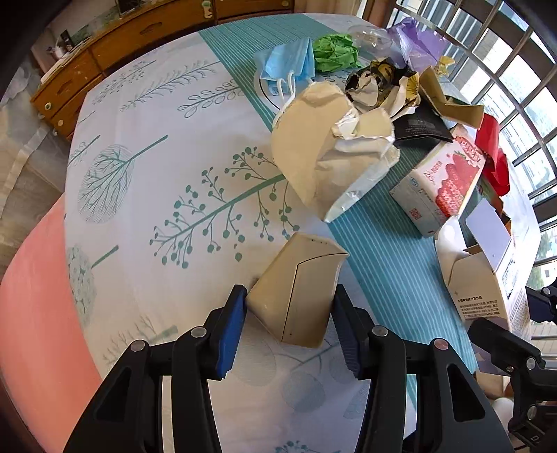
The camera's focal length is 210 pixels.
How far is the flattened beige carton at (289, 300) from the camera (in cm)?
10.7
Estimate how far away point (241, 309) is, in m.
0.11
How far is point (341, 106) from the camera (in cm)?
9.0
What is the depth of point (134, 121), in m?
0.17
